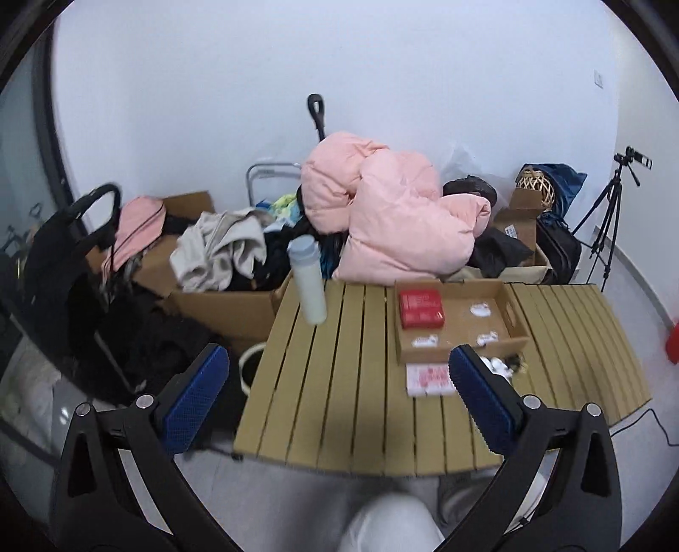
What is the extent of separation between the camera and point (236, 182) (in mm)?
1147

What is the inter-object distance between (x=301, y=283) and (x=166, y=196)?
3.851ft

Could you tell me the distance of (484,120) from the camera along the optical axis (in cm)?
86.5

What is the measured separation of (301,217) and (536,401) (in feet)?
2.934

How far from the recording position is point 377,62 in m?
0.786

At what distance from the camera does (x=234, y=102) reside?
91.3 cm

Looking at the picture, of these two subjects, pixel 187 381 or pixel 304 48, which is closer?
pixel 187 381

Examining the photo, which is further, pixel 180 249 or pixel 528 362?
pixel 180 249

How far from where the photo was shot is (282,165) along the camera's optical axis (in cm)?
108.5

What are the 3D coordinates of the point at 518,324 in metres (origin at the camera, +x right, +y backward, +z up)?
(0.445, -0.520, -0.131)

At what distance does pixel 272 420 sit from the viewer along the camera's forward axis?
17.97 inches

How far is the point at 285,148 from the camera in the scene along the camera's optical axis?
104.2 cm

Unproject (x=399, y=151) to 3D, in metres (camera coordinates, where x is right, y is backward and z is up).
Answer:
(0.257, -0.973, 0.488)

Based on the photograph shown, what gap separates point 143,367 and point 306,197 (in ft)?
2.437

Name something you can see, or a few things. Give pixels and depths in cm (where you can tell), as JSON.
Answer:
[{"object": "pink-printed packet", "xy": [428, 380], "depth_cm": 48.5}, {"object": "slatted wooden table", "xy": [339, 381], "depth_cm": 52.3}, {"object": "black stroller", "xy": [63, 271]}, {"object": "open cardboard tray", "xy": [510, 313], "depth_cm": 56.3}, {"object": "red box", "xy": [421, 308], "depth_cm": 61.5}, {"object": "white bottle", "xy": [309, 285], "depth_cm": 57.6}]

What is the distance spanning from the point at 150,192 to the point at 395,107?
1365mm

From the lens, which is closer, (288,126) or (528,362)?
(528,362)

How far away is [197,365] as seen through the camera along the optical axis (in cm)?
8.7
